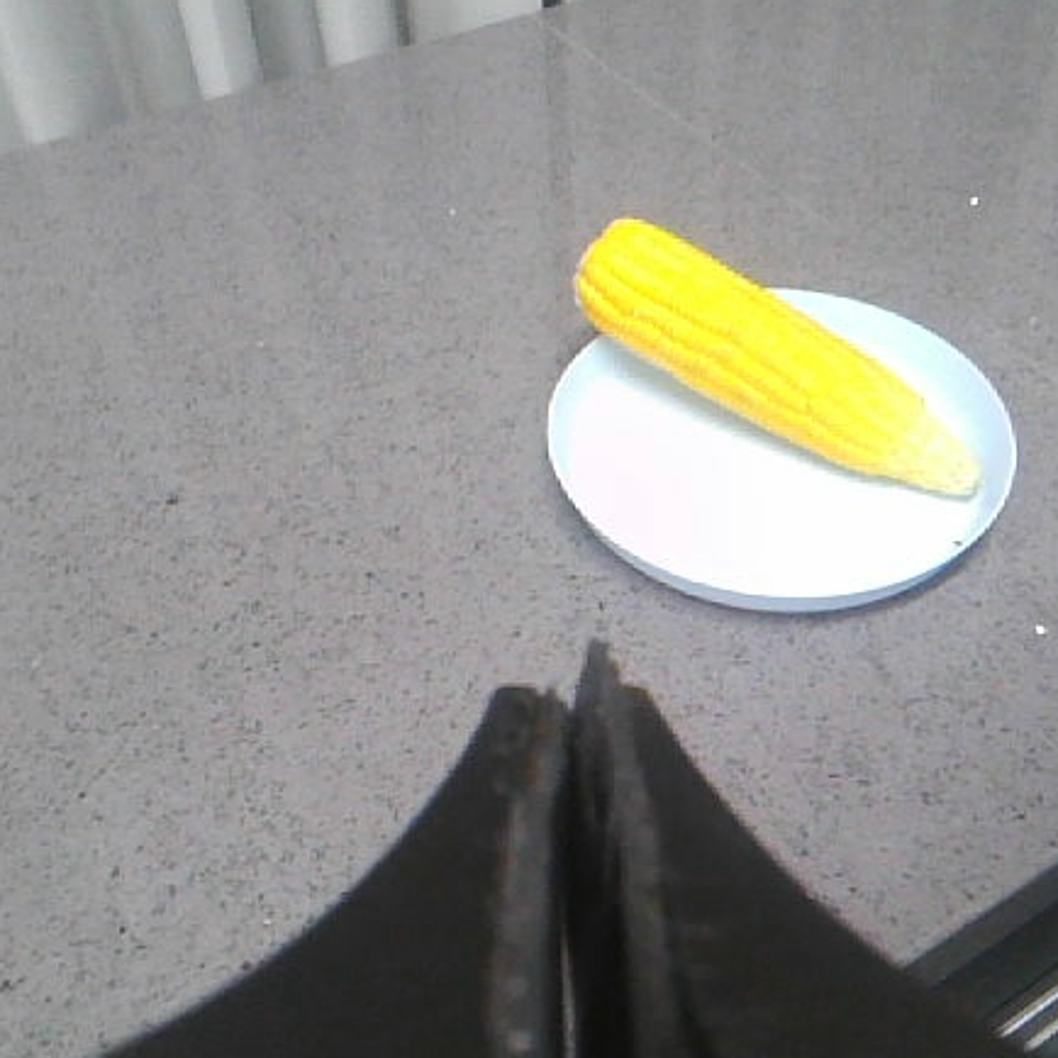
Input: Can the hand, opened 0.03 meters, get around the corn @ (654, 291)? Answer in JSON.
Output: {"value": false}
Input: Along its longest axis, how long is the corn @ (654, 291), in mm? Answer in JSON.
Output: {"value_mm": 180}
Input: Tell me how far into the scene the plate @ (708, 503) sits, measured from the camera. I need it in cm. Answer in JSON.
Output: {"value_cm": 46.3}
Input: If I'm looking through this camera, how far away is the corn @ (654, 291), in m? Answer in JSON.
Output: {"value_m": 0.476}
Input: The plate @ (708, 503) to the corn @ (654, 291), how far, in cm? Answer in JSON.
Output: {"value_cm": 8.8}
